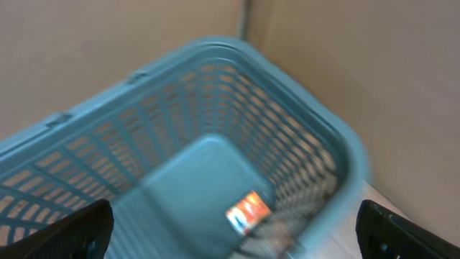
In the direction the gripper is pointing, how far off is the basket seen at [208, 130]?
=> 0.402 metres
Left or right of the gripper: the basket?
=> left
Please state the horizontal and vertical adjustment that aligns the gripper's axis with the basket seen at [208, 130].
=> 0.050 metres left and 0.160 metres down
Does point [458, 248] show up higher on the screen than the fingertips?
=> no
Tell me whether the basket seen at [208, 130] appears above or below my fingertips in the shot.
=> above
